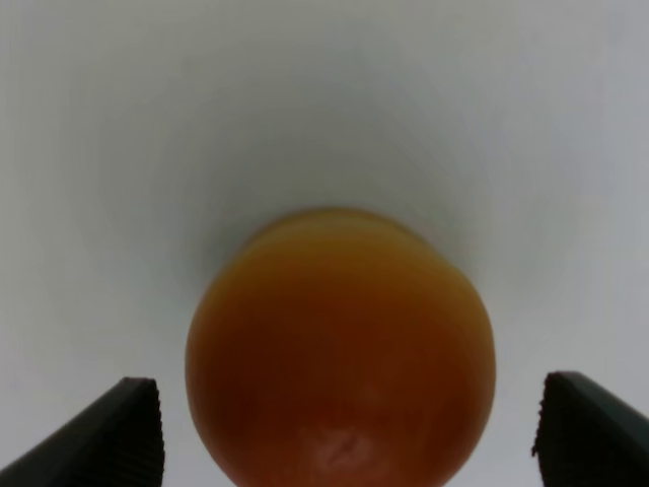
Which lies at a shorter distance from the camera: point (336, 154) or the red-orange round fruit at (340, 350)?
red-orange round fruit at (340, 350)

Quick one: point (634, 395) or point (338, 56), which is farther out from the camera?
point (634, 395)

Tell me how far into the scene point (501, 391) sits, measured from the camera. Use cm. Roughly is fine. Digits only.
17

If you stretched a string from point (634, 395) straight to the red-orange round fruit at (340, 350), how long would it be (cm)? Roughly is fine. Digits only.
10

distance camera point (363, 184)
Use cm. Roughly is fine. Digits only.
15

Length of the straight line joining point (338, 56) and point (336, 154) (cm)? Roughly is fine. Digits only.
2

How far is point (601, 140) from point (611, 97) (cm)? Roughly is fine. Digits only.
1

